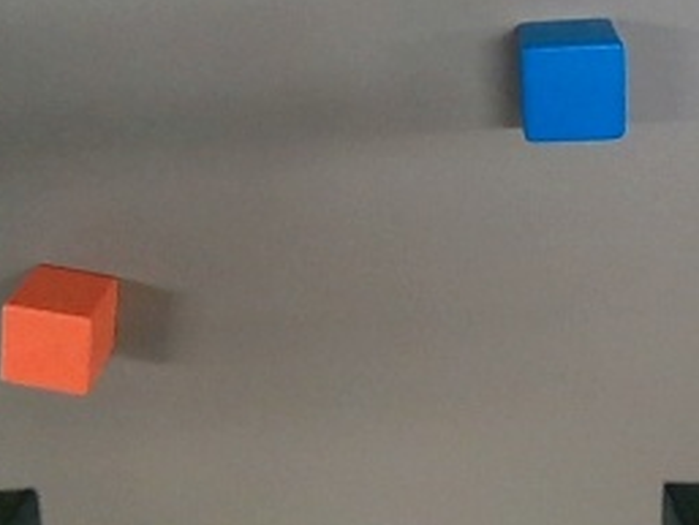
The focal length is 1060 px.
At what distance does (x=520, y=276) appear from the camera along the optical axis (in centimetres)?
60.0

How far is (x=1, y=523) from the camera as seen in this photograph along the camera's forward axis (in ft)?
0.482

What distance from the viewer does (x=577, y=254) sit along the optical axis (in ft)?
1.934

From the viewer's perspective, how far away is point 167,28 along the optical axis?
0.558m

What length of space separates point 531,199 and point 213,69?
0.188 metres

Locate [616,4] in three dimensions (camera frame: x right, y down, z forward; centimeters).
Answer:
(13.7, -13.3, 52.3)

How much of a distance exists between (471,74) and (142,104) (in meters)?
0.181

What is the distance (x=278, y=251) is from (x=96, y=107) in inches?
5.09

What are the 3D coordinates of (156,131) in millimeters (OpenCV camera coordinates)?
(-106, -73, 586)

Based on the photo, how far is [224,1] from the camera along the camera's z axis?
21.53 inches

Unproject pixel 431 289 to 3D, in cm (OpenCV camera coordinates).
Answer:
(4.8, 1.4, 61.1)

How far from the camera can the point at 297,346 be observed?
0.638m

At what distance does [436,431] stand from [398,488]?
0.050 metres

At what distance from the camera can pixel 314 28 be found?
54.8cm

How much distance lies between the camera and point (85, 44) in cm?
56.7

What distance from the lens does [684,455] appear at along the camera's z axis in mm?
644

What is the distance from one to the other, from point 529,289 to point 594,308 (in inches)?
1.55

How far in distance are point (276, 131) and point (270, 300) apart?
105 mm
